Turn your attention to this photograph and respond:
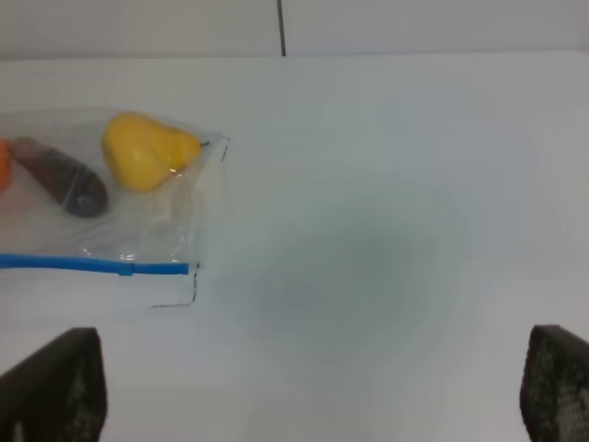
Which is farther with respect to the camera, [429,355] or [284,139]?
[284,139]

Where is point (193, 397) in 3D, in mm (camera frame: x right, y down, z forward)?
(-75, 132, 425)

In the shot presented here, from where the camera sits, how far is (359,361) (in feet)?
1.417

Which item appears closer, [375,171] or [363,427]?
[363,427]

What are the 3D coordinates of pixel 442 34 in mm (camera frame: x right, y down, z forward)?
(192, -243, 717)

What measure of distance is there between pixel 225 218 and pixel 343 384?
0.211m

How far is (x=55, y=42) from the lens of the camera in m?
0.789

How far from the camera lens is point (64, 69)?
0.778 m

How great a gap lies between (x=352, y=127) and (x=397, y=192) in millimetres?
116

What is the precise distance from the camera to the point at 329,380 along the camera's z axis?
424 millimetres

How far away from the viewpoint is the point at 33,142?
630mm

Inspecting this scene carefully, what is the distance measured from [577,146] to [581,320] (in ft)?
0.711

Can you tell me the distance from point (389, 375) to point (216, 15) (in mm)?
527

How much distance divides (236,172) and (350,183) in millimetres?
123

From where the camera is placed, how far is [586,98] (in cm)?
62.7

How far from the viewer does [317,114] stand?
2.146ft

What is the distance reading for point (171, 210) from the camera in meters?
0.546

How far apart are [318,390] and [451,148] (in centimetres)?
30.6

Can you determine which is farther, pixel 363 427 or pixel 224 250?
pixel 224 250

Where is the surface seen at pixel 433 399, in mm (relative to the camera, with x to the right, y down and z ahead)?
(102, 127, 406)

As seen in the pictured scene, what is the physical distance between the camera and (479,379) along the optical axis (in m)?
0.413
